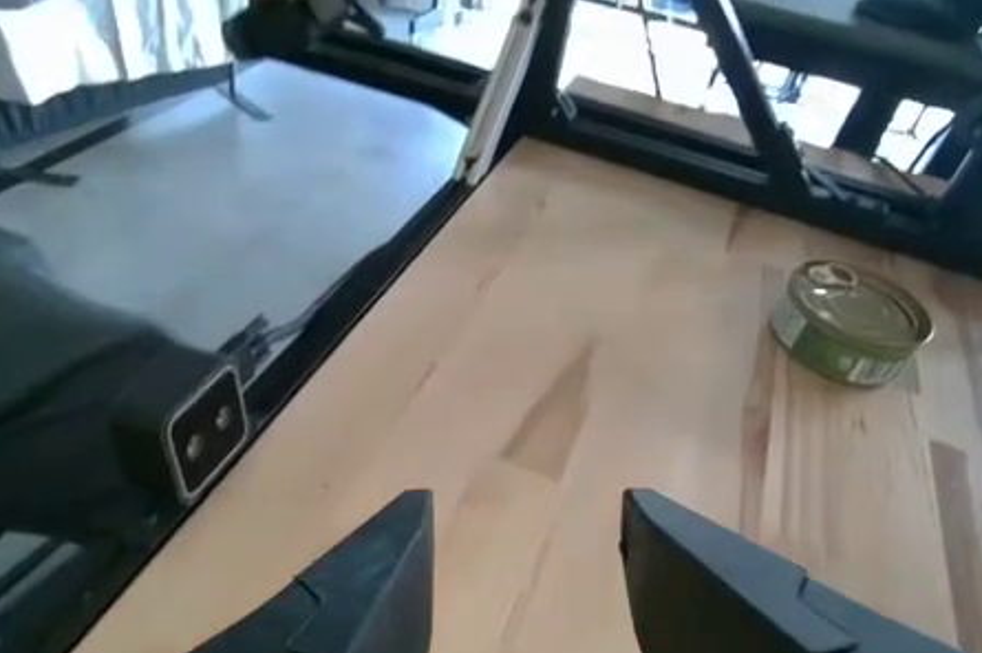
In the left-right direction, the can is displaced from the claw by 21 centimetres to the right.
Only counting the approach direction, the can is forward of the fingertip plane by 30 centimetres.
